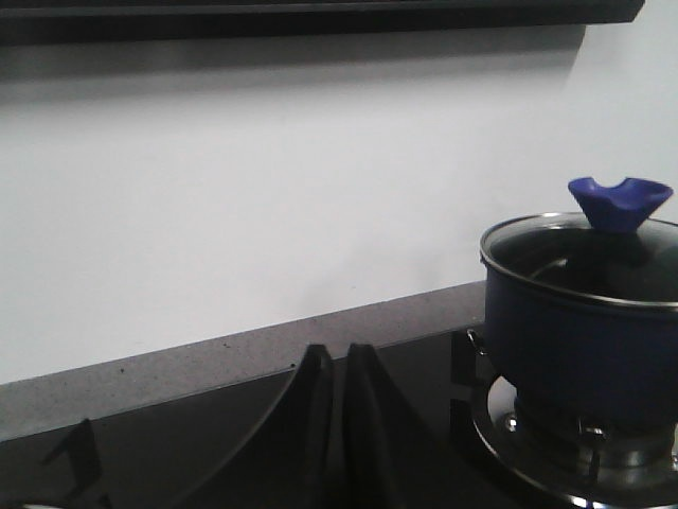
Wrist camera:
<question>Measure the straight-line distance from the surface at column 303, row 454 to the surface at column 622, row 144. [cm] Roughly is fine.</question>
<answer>Approximately 72 centimetres.</answer>
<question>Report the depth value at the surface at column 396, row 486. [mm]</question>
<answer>Approximately 64 millimetres.</answer>
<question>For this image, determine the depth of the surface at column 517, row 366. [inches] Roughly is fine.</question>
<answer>Approximately 13 inches.</answer>
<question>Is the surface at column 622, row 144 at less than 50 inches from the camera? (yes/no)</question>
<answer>Yes.</answer>
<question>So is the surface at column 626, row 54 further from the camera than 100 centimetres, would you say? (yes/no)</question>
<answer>No.</answer>
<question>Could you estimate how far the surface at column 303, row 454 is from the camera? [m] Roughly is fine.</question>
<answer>Approximately 0.07 metres.</answer>
